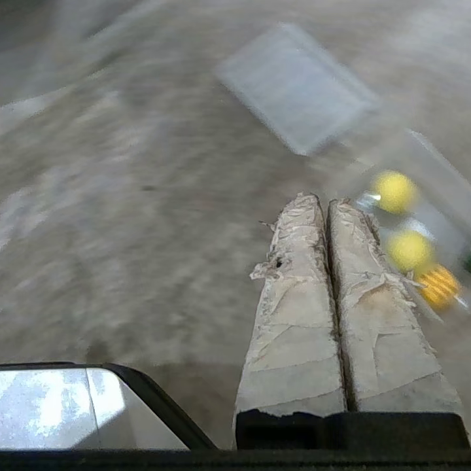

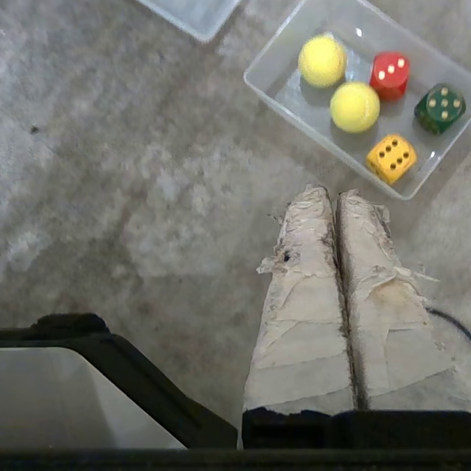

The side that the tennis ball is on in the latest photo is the right.
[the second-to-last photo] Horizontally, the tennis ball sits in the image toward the right.
